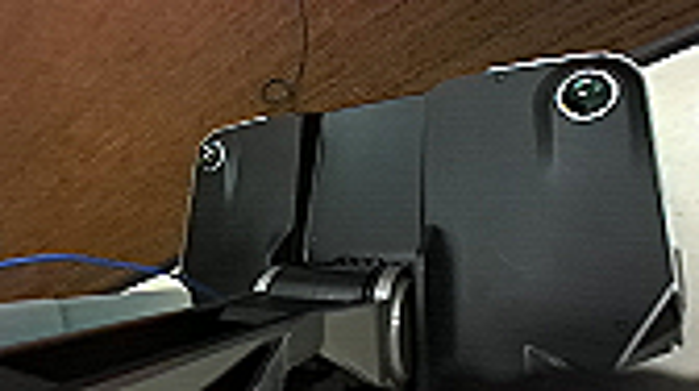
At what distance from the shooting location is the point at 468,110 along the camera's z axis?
452 millimetres

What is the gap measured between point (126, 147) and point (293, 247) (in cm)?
90.7

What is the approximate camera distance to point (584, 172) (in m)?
0.39

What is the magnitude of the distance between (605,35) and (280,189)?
23.26 inches

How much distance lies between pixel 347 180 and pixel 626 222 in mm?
326

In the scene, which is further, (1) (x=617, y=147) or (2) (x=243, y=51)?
(2) (x=243, y=51)

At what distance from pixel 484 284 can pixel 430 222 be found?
0.295 ft

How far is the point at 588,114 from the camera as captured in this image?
0.39 m

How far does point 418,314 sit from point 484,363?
0.09 m

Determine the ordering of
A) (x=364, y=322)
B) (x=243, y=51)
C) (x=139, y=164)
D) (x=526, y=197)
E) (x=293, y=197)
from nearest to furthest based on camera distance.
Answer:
1. (x=364, y=322)
2. (x=526, y=197)
3. (x=293, y=197)
4. (x=243, y=51)
5. (x=139, y=164)

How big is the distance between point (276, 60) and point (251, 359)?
85.6cm

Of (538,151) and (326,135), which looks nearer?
(538,151)

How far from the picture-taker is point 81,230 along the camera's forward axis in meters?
1.08

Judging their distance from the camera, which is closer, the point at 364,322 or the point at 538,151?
the point at 364,322

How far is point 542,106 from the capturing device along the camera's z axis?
0.42 metres

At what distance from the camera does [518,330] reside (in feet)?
1.29

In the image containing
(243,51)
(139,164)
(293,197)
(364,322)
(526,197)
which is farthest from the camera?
(139,164)

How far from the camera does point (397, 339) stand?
1.171 ft

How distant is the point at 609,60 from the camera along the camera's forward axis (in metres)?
0.39

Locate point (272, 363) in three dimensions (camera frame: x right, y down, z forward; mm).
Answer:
(-43, 96, 213)

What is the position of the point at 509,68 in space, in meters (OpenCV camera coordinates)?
(0.188, -0.149, 0.440)

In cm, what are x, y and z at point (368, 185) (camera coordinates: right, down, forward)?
(2.7, -1.4, 52.1)

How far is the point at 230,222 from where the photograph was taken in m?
0.60
